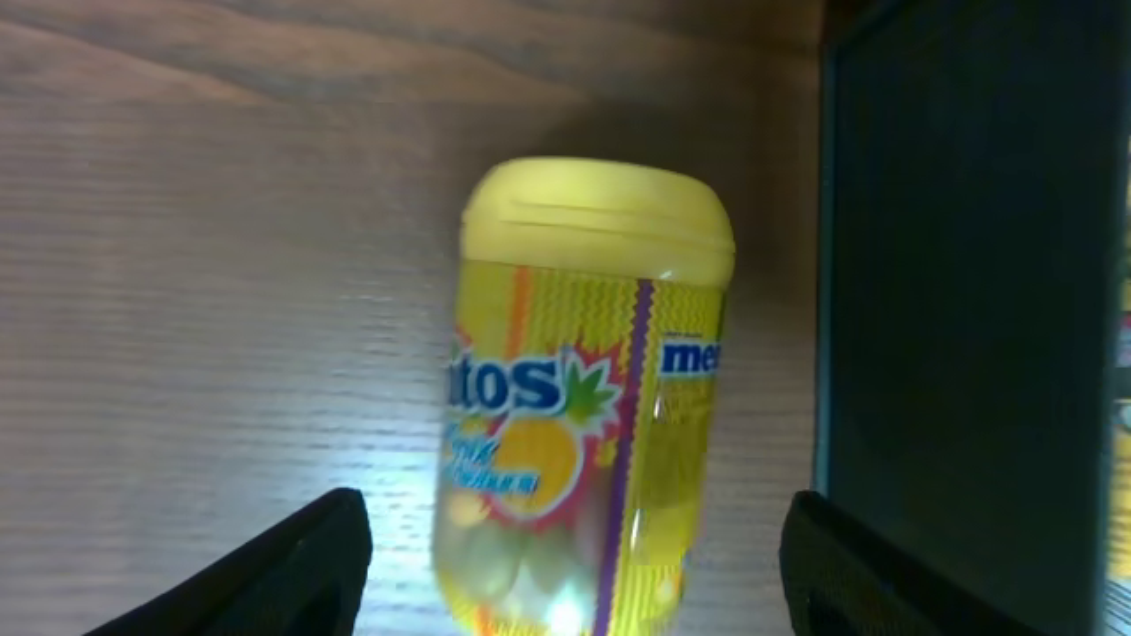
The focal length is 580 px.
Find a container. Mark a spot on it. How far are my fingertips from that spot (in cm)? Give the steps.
Where the fingertips would meet: at (564, 521), depth ≈ 9.5 cm
Container: at (594, 274), depth ≈ 9.8 cm
Forward = object depth − fingertip depth = 9.8 − 9.5 = 0.3 cm
Right of the fingertips ≈ 0.5 cm
Down from the fingertips ≈ -4.1 cm
Total distance = √(forward² + right² + down²) = √(0.3² + 0.5² + (-4.1)²) = 4.1 cm
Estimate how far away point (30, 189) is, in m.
0.15
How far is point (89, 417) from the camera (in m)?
0.15
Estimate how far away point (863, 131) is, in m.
0.14
